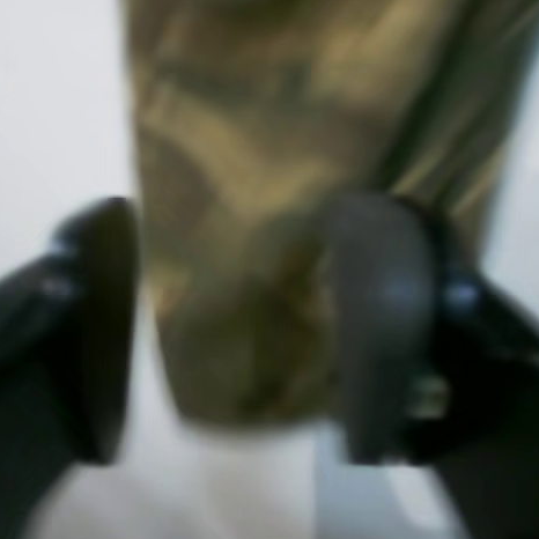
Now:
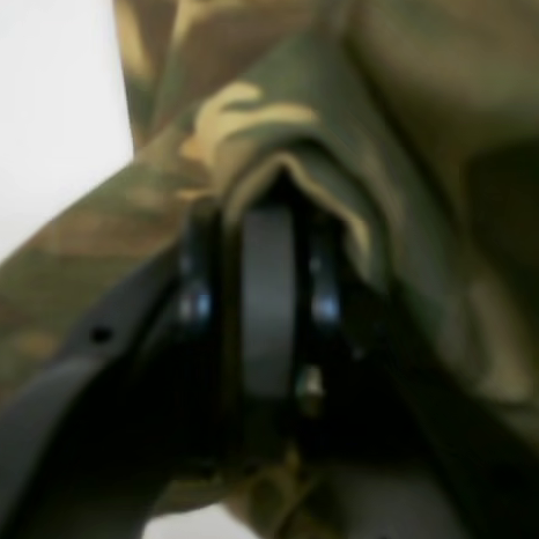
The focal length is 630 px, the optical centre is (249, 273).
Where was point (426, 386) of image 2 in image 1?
on the gripper
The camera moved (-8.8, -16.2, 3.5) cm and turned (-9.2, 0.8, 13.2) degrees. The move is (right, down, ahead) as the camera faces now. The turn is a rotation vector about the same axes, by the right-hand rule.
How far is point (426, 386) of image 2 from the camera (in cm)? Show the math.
Same point in image 1: it moves with the camera, so can't triangulate
Depth ≈ 7.5 cm
